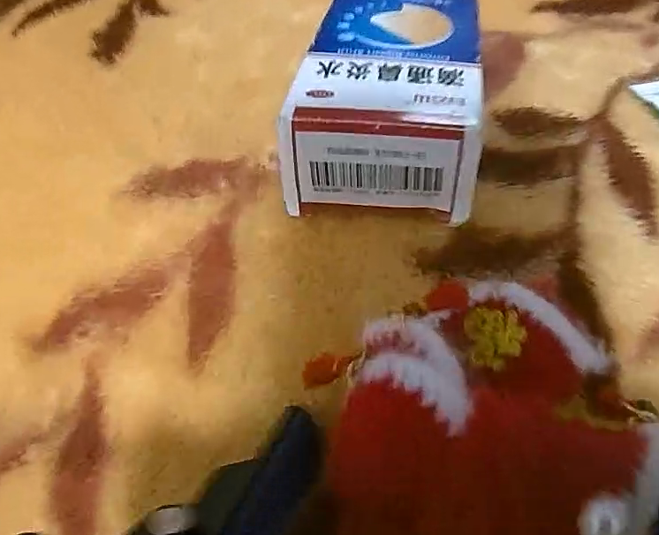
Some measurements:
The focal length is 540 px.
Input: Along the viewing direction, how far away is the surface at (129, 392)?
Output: 0.130 m.
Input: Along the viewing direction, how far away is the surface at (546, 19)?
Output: 0.219 m.
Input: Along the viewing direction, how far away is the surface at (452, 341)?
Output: 0.100 m.
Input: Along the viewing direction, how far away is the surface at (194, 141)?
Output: 0.171 m.
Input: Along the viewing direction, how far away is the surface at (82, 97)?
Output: 0.188 m.
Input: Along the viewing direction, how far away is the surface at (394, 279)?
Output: 0.139 m.
